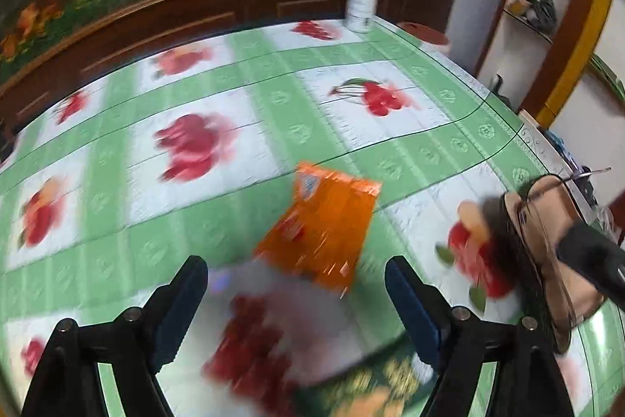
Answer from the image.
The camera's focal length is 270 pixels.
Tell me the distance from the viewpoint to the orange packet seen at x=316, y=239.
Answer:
16.8cm
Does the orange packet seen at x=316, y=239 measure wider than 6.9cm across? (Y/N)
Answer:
N
